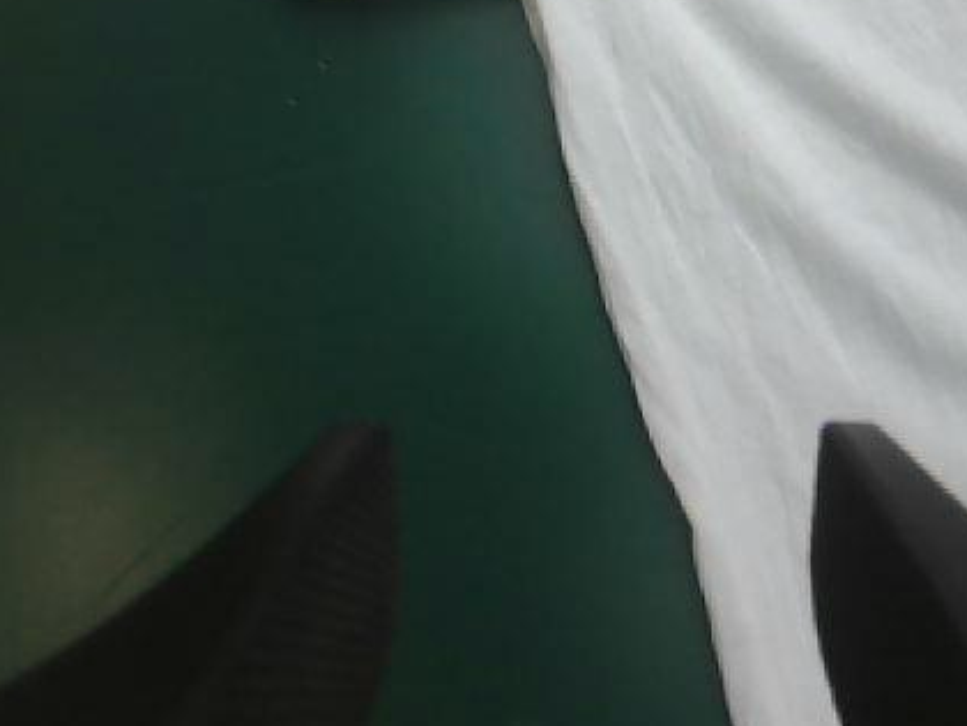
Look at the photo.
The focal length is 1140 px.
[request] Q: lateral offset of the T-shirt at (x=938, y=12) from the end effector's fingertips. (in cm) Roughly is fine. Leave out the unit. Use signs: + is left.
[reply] -9
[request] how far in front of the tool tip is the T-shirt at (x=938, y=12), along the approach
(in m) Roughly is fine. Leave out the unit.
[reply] 0.21
